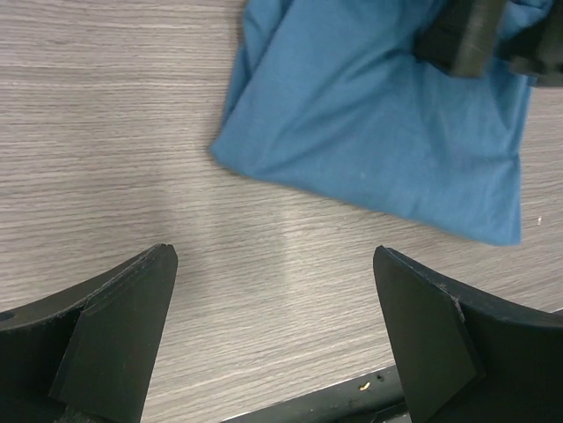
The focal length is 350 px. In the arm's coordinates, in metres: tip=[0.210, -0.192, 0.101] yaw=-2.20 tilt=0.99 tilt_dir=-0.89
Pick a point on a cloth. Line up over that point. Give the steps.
Cloth: at (335, 114)
Going straight down, the gripper lands at: (228, 248)
Gap right in the picture: about 0.063 m
Gap up in the picture: about 0.088 m
Picture right, in the arm's axes = (cos(yaw), sin(yaw)) = (cos(-2.20), sin(-2.20)) = (-0.589, -0.808)
Picture up, in the arm's axes = (-sin(yaw), cos(yaw)) = (0.808, -0.589)
Move = gap right * picture right + gap up * picture up = 0.063 * (-0.589, -0.808) + 0.088 * (0.808, -0.589) = (0.034, -0.103) m
New position = tip + move = (0.210, -0.192) + (0.034, -0.103) = (0.244, -0.295) m
Distance to move = sqrt(0.034^2 + (-0.103)^2) = 0.108 m
Lined up before moving (within 0.02 m)? 0.108 >= 0.02, so no
